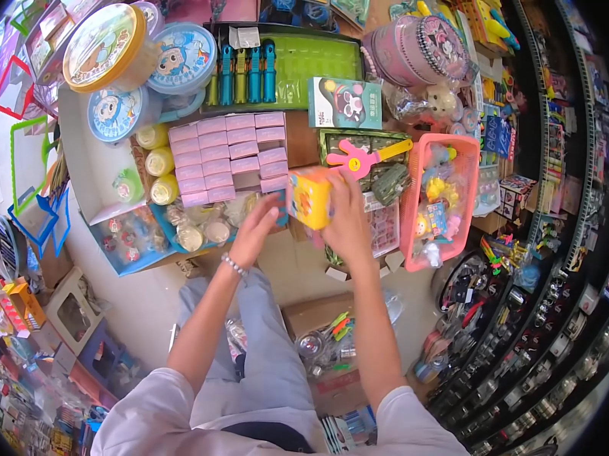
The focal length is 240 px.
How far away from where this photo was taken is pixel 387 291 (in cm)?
142.3

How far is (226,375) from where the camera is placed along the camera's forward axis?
53.1 cm

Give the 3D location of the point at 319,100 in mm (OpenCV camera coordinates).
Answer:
(37, -285, 471)

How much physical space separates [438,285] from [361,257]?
5.363 feet

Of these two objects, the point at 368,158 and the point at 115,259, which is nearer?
the point at 368,158

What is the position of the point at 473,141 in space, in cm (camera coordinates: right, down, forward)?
(55.5, -27.6, 57.8)

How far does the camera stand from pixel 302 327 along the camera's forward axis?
1195 millimetres

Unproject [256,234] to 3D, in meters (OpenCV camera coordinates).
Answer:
(-0.084, 0.011, 0.404)

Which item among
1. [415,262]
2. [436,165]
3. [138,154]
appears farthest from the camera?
[415,262]

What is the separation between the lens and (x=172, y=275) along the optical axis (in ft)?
3.249

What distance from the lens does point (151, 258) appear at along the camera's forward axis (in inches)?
30.23

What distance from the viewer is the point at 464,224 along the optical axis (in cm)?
75.0

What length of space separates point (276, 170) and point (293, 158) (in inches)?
4.26

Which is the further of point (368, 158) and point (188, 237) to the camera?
point (188, 237)

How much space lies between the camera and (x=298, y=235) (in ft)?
2.950

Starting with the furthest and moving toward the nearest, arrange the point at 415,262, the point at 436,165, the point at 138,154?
the point at 415,262 → the point at 436,165 → the point at 138,154

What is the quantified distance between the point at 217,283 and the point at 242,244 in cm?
8.3

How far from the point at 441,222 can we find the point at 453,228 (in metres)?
0.060

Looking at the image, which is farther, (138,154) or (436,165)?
(436,165)

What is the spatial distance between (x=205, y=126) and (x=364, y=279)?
45.3 cm

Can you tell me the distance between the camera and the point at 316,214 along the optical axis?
428mm

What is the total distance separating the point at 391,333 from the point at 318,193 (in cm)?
29.5

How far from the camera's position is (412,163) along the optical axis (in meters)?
0.607
